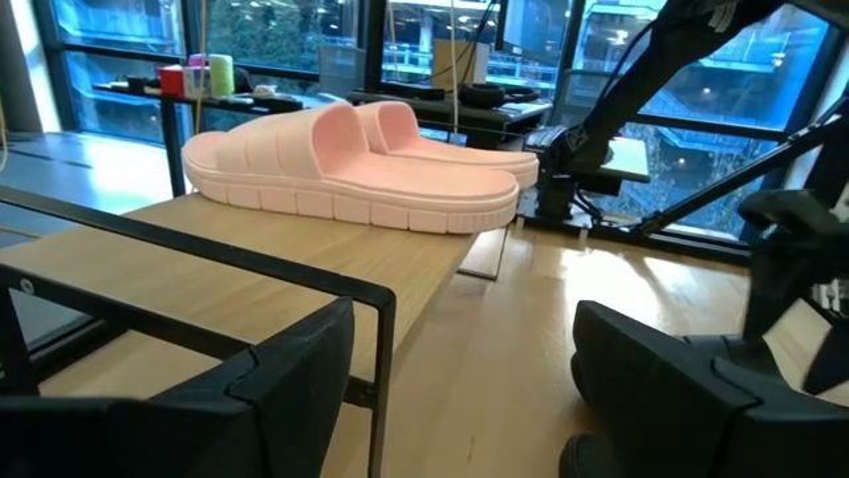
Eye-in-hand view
To push the light wooden top board at 243,304 out of the shot without it ever being centred, should the camera turn left or right?
right
Which way does the pink slide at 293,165 travel if it's shoved outward, away from the photo's middle, right or left?
left
